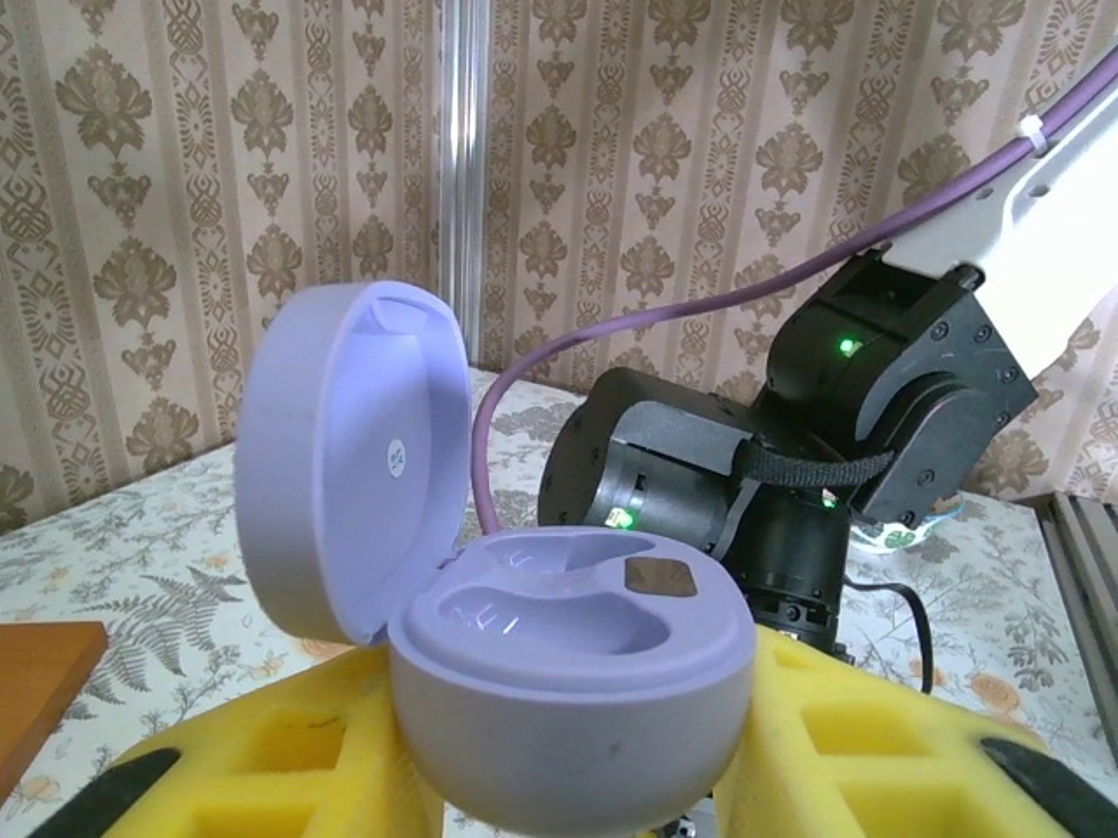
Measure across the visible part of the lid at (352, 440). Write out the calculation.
Actual size ≈ 3.5 cm
Endpoints: (346, 641), (357, 283)
Apparent size = √((357 − 346)² + (641 − 283)²) = 358 px
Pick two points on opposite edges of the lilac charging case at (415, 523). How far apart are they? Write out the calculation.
Actual size ≈ 5.8 cm
Endpoints: (252, 369), (703, 797)
Apparent size = √((703 − 252)² + (797 − 369)²) = 622 px
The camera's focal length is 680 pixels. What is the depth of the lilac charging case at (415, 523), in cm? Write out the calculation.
Distance from the camera = focal length × actual size ÷ apparent size = 680 × 5.8 ÷ 622 = 6.3 cm
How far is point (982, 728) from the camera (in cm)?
6.3
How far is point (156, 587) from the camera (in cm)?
44.8
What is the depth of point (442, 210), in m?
0.882
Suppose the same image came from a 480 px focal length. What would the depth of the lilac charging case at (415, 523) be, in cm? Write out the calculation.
Distance from the camera = focal length × actual size ÷ apparent size = 480 × 5.8 ÷ 622 = 4.5 cm
